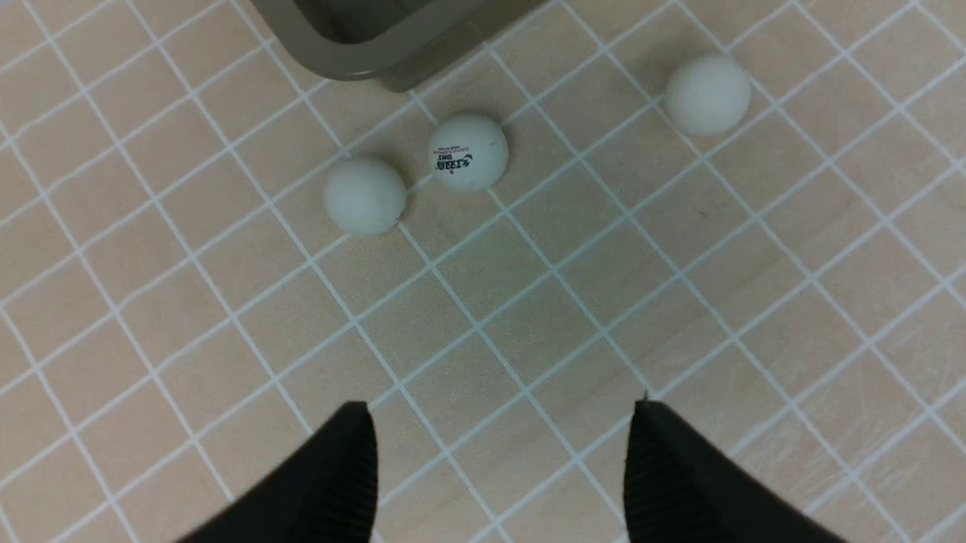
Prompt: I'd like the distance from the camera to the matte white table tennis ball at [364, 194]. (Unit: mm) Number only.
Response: 320

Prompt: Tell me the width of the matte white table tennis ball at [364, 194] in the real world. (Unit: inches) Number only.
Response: 1.6

